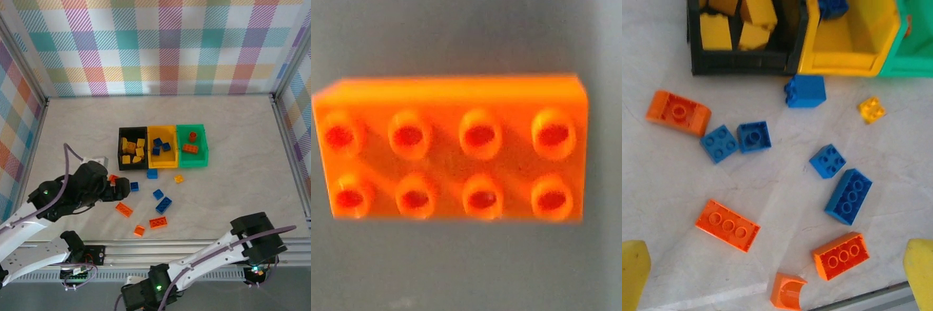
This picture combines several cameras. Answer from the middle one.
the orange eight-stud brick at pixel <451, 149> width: 3.6 cm
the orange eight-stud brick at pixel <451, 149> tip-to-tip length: 6.2 cm
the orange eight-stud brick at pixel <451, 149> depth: 9.7 cm
